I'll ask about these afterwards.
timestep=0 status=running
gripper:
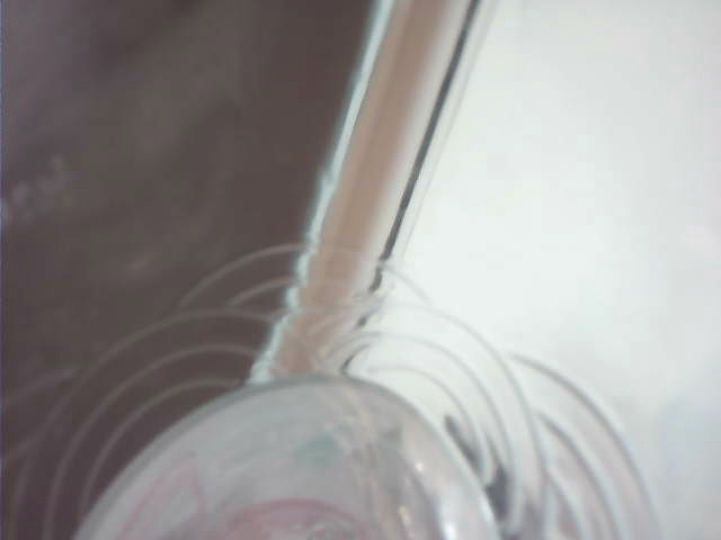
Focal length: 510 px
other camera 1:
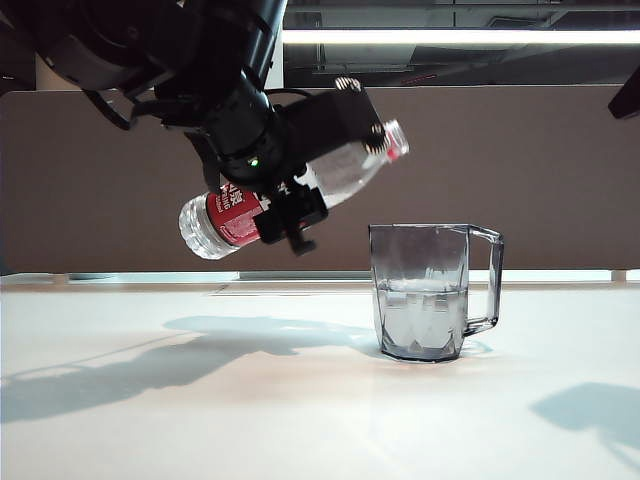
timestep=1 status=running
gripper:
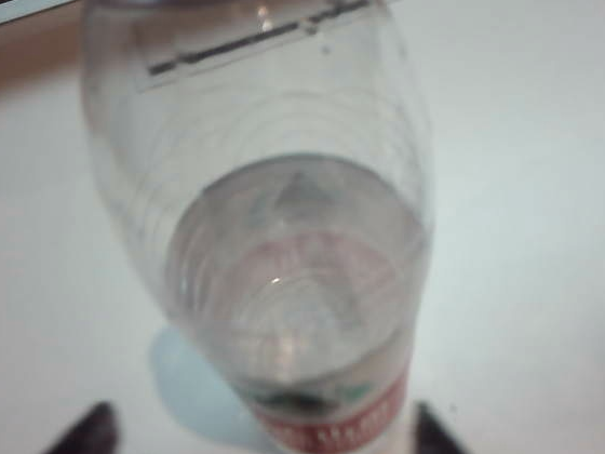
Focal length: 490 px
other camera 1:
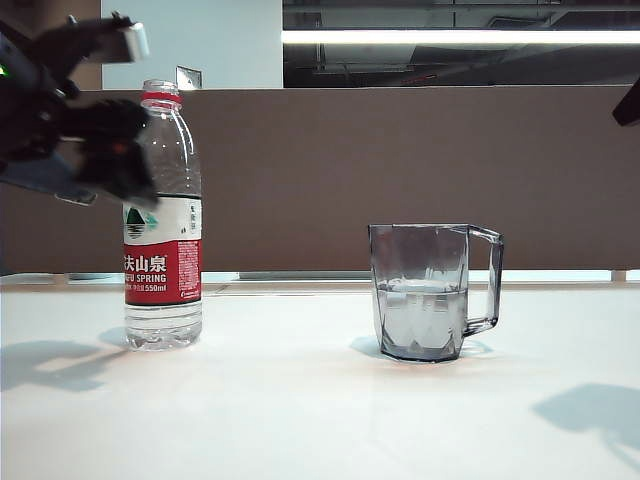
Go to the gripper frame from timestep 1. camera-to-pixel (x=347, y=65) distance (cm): 35.2
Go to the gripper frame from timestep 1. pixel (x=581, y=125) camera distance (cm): 29.2
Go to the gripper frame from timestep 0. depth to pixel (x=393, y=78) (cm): 40.7
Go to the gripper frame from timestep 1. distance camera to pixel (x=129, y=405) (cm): 23.3
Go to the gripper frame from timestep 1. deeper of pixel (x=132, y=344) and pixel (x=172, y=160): pixel (x=172, y=160)
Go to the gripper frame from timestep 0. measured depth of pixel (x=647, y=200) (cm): 19.0
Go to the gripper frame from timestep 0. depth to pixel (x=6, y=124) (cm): 33.4
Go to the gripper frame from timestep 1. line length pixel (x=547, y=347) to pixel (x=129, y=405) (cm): 19.4
